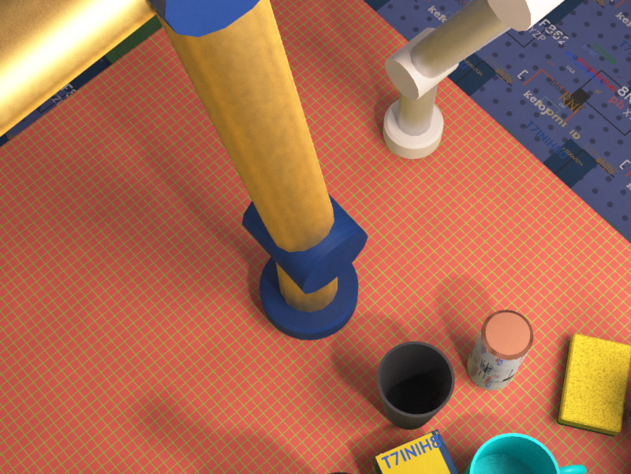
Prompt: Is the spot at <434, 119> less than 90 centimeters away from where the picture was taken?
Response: No

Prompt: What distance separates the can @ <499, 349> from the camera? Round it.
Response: 107 centimeters

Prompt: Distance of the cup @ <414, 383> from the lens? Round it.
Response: 119 centimeters

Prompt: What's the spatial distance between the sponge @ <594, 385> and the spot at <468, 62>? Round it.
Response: 129 centimeters

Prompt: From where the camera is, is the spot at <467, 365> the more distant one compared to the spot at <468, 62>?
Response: No

